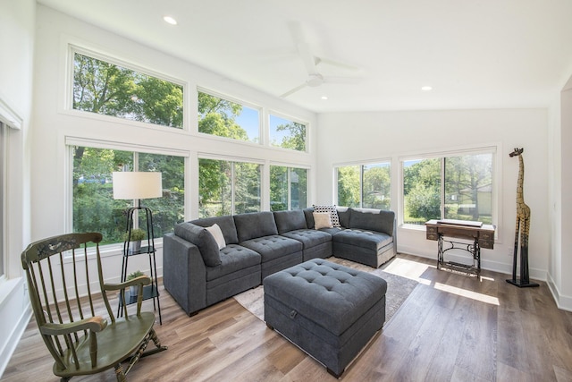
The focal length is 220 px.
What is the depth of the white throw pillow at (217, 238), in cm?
308.4
